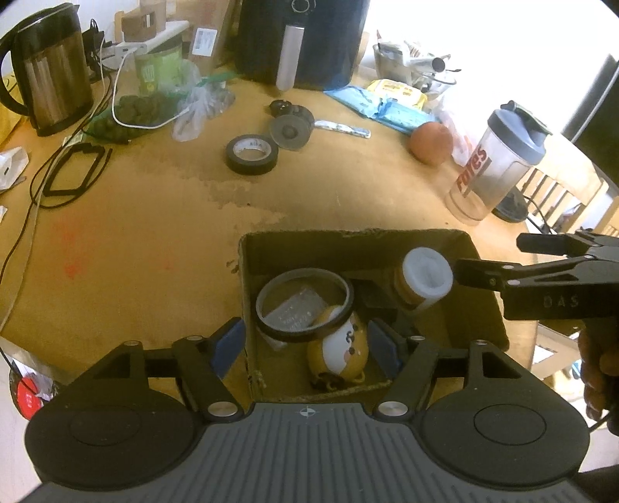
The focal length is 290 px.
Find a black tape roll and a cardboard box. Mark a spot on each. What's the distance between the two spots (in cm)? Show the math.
Black tape roll: at (265, 163), depth ≈ 35.8 cm
Cardboard box: at (467, 315), depth ≈ 26.5 cm
Difference in the image plane ≈ 28.8 cm
Depth difference = 35.8 - 26.5 = 9.3 cm
Distance = √(difference in the image plane² + depth difference²) = √(28.8² + 9.3²) = 30.3 cm
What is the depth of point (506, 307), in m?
0.12
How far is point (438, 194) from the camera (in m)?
0.42
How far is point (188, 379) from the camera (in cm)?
7.1
